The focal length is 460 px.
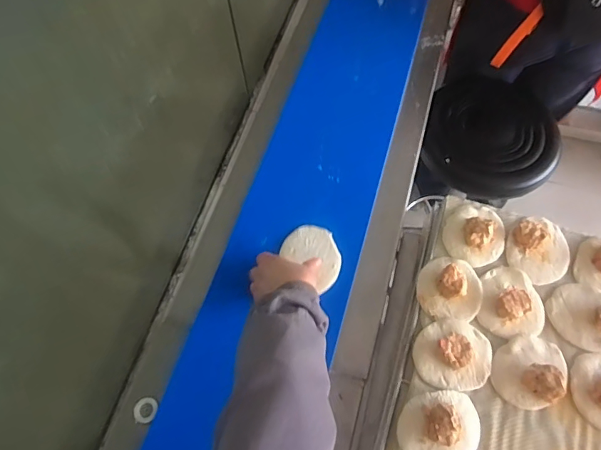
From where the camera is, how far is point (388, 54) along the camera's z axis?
87.8 cm

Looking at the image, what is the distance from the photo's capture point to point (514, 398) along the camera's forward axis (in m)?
0.565

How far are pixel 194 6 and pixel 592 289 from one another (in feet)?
2.930

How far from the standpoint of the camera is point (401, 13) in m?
0.931

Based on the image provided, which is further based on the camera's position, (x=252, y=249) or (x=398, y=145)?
(x=398, y=145)

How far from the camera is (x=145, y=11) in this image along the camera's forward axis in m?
0.804

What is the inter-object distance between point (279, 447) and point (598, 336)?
485 millimetres

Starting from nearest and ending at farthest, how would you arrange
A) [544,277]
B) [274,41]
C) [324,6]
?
[544,277]
[324,6]
[274,41]

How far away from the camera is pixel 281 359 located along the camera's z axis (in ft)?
1.371

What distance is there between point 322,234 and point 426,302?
0.185 meters

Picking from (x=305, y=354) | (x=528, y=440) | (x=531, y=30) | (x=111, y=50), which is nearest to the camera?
(x=305, y=354)

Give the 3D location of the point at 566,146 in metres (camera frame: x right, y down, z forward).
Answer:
(1.059, -0.314, 1.769)

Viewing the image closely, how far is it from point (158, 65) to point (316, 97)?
0.980 feet

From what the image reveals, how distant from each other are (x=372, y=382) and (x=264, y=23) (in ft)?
3.958

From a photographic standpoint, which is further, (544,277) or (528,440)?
(544,277)

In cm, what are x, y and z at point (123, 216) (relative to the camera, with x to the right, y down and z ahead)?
(-45.3, -2.1, 120.1)

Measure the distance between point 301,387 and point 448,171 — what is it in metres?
0.719

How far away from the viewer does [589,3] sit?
77.6cm

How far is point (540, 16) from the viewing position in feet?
2.744

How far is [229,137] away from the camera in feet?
4.505

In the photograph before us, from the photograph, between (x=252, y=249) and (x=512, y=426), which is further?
(x=252, y=249)

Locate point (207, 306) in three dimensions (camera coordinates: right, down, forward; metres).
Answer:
(-0.134, 0.119, 0.672)

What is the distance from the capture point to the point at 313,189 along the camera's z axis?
0.743 m
